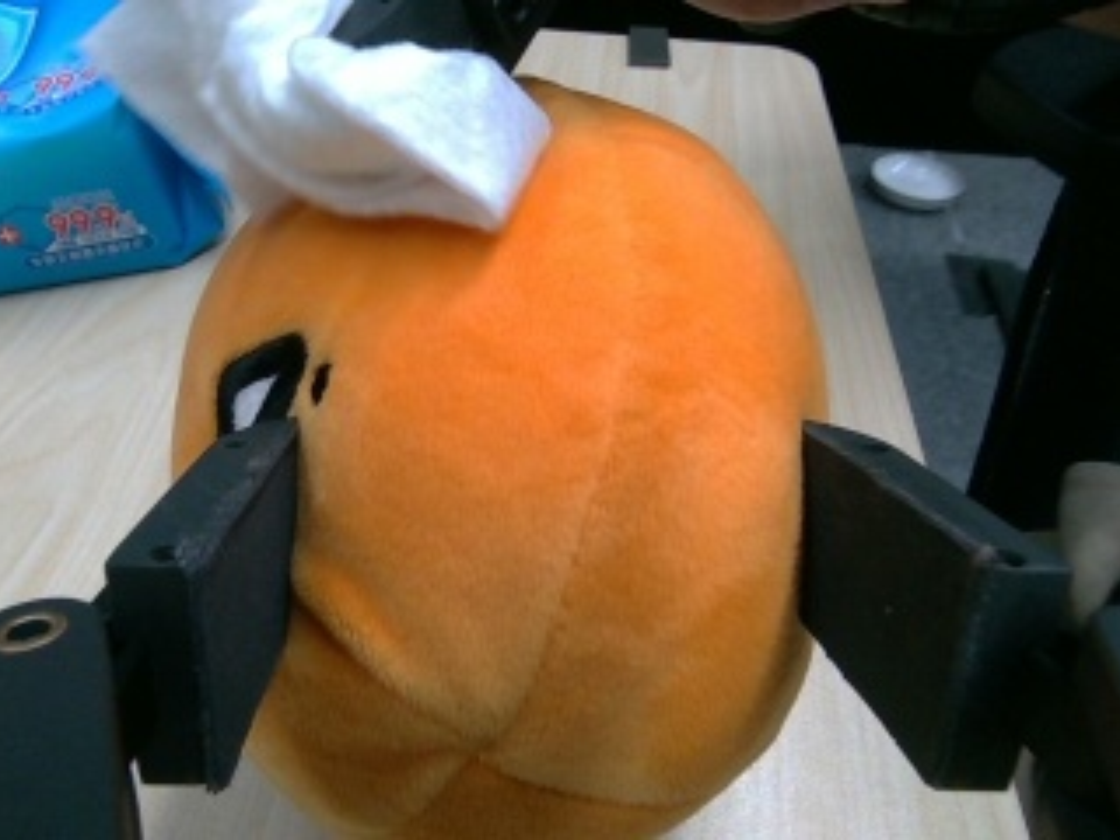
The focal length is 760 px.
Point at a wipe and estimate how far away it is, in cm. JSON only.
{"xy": [397, 131], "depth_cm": 8.4}
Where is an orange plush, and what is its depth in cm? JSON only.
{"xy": [551, 386], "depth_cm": 7.6}
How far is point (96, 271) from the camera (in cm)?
25.7
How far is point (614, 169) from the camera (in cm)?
8.6
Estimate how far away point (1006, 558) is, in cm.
6.6
